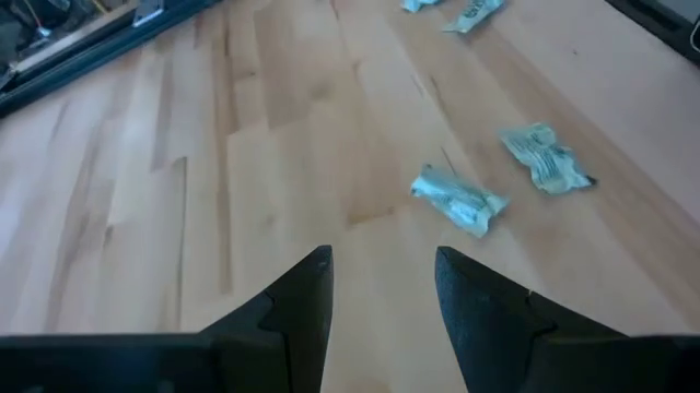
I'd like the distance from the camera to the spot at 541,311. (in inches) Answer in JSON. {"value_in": 2.6}
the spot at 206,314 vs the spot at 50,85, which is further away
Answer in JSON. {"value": "spot at 50,85"}
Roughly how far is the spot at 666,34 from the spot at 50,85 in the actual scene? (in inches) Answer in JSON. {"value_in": 28.2}
